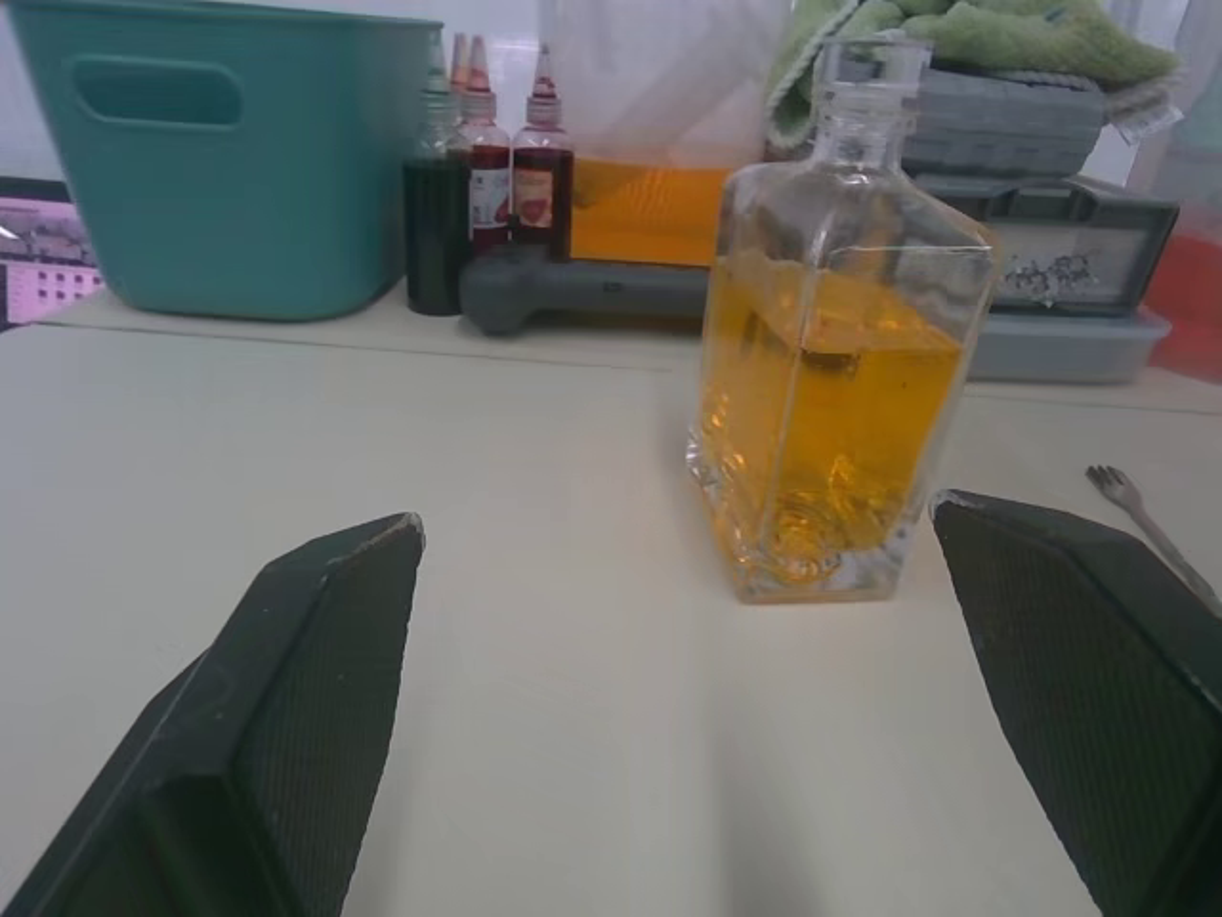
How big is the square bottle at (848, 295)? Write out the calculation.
True size ~ 15.8 cm
Edges: (807, 600), (884, 40)
Apparent size = sqrt((884 - 807)**2 + (600 - 40)**2) = 565 px
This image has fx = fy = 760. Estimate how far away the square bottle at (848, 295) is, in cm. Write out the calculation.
Distance = focal length * true size / apparent size = 760 * 15.8 / 565 = 21.3 cm
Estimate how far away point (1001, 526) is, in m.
0.08
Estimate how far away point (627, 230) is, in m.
0.50
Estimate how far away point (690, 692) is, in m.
0.20
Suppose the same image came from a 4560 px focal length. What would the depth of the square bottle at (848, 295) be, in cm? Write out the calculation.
Distance = focal length * true size / apparent size = 4560 * 15.8 / 565 = 127.5 cm
